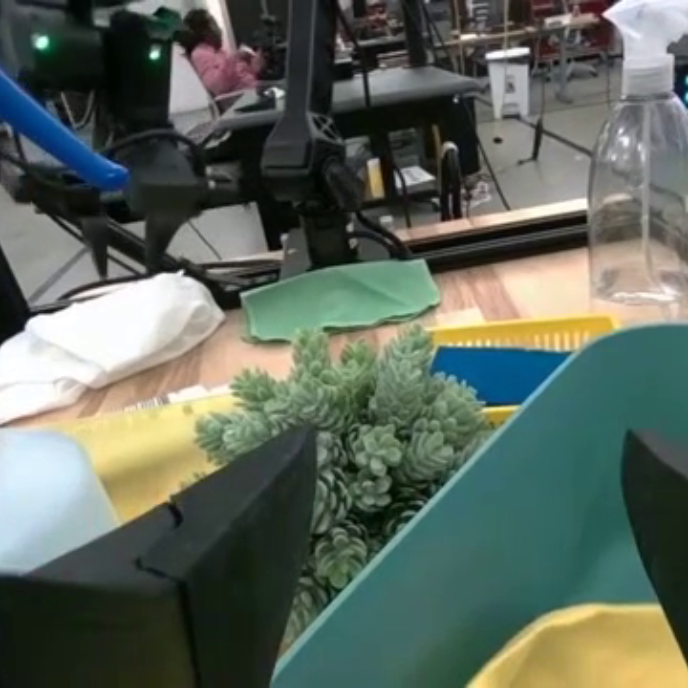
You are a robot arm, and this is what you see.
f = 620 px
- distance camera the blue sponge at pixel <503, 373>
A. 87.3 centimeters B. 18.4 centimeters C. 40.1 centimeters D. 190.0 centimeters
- C
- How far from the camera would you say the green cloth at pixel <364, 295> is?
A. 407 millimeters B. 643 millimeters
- B
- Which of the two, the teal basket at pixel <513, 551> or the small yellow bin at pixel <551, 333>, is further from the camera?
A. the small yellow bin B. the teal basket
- A
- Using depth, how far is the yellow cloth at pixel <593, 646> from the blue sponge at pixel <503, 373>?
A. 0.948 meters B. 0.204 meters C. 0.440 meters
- B
